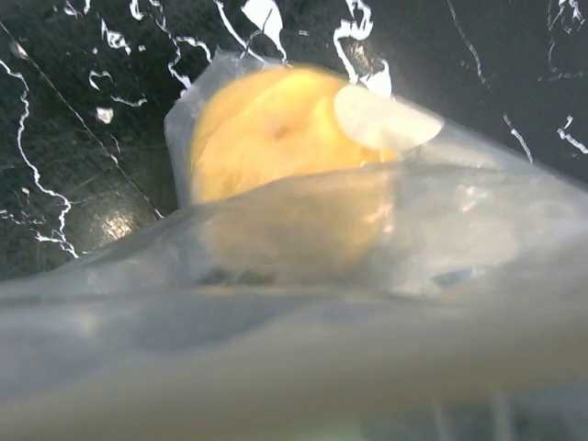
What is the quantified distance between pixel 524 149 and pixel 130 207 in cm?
21.0

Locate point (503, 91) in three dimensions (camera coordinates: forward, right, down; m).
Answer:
(0.188, 0.111, -0.070)

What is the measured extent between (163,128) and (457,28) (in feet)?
0.486

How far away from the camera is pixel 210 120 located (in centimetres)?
15.8

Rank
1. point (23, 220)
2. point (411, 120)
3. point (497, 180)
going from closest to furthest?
point (23, 220), point (411, 120), point (497, 180)

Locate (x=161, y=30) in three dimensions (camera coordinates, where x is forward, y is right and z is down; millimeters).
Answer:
(146, -55, -79)

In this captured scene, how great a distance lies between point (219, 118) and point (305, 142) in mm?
40

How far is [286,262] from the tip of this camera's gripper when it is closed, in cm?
0.9

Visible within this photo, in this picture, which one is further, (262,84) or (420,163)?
(420,163)

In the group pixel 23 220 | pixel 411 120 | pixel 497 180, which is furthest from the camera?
pixel 497 180

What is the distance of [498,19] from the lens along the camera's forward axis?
0.177m

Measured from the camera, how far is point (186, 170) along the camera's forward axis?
0.159 metres

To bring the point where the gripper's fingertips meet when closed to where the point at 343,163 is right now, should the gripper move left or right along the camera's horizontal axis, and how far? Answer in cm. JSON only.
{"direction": "right", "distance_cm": 2.4}

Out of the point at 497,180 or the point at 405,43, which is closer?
the point at 405,43

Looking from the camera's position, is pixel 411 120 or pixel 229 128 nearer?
pixel 229 128

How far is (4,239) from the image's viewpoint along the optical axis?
0.152 meters

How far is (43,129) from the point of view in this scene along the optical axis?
14.5 centimetres

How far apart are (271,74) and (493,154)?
13.0 centimetres

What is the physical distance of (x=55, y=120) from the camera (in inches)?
5.72

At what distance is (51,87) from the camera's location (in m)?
0.142

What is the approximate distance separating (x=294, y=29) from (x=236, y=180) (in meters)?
0.071

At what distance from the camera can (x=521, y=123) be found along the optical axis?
0.641 feet

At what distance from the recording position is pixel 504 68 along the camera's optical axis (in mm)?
185

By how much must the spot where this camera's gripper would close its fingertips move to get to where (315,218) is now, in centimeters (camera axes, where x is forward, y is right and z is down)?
(1.0, 1.1, -2.2)

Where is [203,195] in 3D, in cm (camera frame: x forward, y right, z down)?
(16.1, -4.1, -1.3)

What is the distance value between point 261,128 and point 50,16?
0.090m
